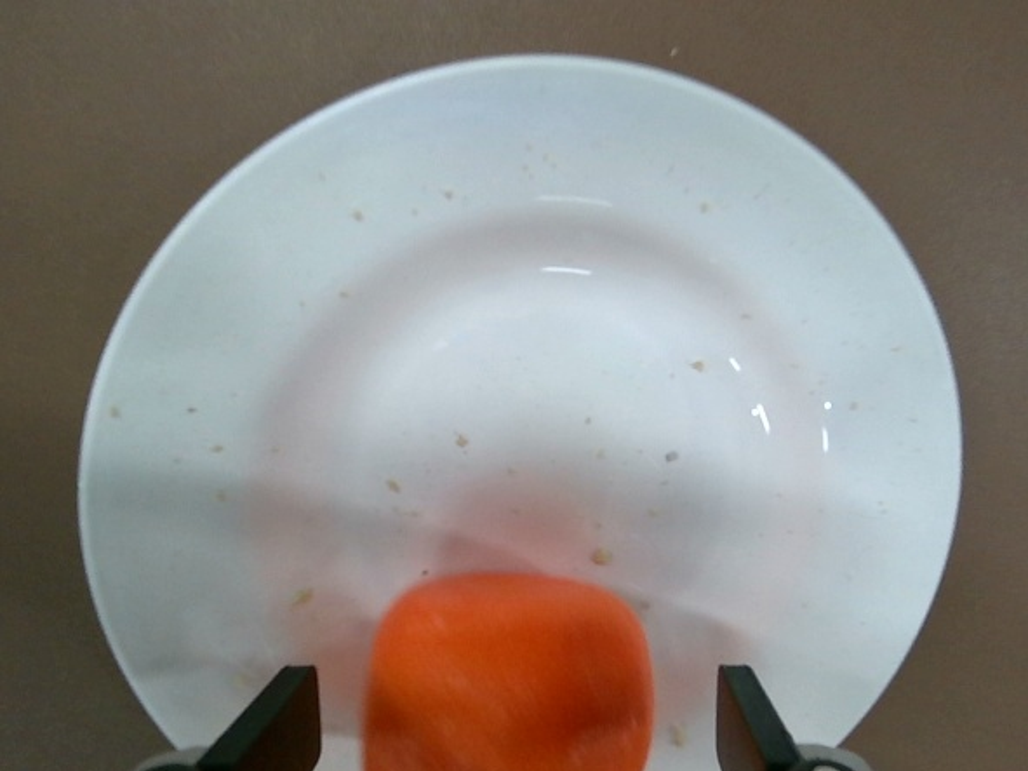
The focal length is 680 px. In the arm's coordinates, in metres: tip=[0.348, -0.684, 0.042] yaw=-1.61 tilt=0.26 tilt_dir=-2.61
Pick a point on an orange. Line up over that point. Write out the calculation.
Orange: pixel (508, 700)
Where the gripper would land: (520, 680)
Error right in the picture ≈ -0.003 m
Error up in the picture ≈ 0.008 m, after correcting for the viewing angle (in raw pixels, the point is below the landing spot)
Picture right, in the arm's axes = (cos(yaw), sin(yaw)) = (cos(-1.61), sin(-1.61)) = (-0.039, -0.999)
Picture up, in the arm's axes = (-sin(yaw), cos(yaw)) = (0.999, -0.039)
Move = error right * picture right + error up * picture up = -0.003 * (-0.039, -0.999) + 0.008 * (0.999, -0.039) = (0.008, 0.003) m
Goal = tip + move = (0.348, -0.684) + (0.008, 0.003) = (0.356, -0.681) m
Length of the move = sqrt(0.008^2 + 0.003^2) = 0.009 m
Already lined up (within 0.02 m)? 0.009 < 0.02, so yes
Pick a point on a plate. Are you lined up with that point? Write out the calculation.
Plate: pixel (522, 348)
Where the gripper would land: (520, 680)
Error right in the picture ≈ 0.007 m
Error up in the picture ≈ 0.074 m
Picture right, in the arm's axes = (cos(yaw), sin(yaw)) = (cos(-1.61), sin(-1.61)) = (-0.039, -0.999)
Picture up, in the arm's axes = (-sin(yaw), cos(yaw)) = (0.999, -0.039)
Move = error right * picture right + error up * picture up = 0.007 * (-0.039, -0.999) + 0.074 * (0.999, -0.039) = (0.074, -0.010) m
Goal = tip + move = (0.348, -0.684) + (0.074, -0.010) = (0.422, -0.694) m
Length of the move = sqrt(0.074^2 + (-0.010)^2) = 0.075 m
Lined up (within 0.02 m)? 0.075 >= 0.02, so no
